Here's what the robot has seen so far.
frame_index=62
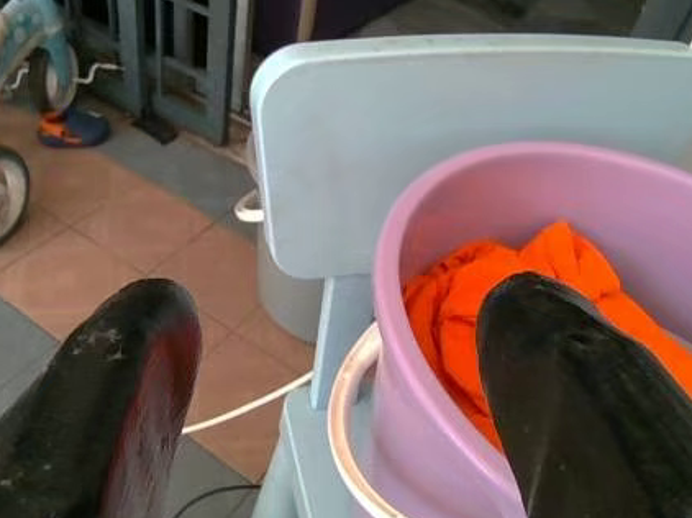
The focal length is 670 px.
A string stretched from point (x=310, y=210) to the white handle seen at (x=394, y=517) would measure twenty-four centimetres.
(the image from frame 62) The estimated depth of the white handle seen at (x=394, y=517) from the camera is thirty-five centimetres.
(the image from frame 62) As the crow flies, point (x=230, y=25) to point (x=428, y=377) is one hundred six centimetres.
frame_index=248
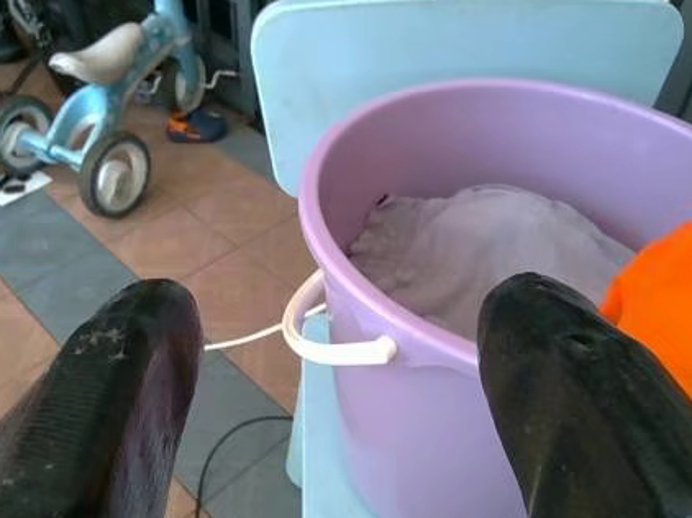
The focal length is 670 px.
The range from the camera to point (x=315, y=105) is sixty-one centimetres.
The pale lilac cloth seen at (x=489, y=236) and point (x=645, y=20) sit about twenty-five centimetres from each other.
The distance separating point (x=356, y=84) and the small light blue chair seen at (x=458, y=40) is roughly ten centimetres.
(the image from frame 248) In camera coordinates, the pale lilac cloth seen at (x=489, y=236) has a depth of fifty-three centimetres.
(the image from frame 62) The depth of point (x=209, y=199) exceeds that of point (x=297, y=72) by eighty-four centimetres.
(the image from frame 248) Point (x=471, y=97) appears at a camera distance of fifty-nine centimetres.
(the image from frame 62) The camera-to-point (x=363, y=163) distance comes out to fifty centimetres.
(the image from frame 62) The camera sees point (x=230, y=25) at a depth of one hundred twenty-two centimetres.
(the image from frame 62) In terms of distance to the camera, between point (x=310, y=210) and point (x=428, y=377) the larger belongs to point (x=310, y=210).
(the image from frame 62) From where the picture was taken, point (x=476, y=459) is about twenty-nine centimetres away.
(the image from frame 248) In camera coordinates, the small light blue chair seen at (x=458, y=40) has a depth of sixty centimetres.
